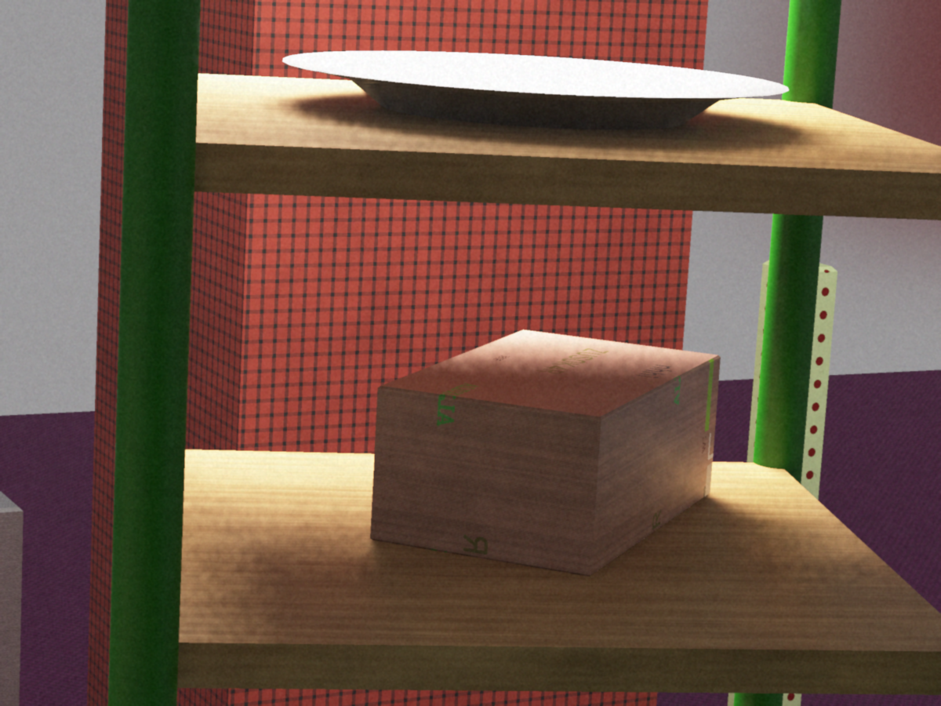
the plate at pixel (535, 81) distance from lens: 911 millimeters
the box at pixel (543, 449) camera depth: 822 millimeters
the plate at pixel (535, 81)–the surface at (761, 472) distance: 197 millimeters
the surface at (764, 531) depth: 897 millimeters
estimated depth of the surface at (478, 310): 2042 millimeters
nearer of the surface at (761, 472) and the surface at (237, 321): the surface at (761, 472)
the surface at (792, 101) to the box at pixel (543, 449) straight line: 228 millimeters
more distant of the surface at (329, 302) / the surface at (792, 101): the surface at (329, 302)
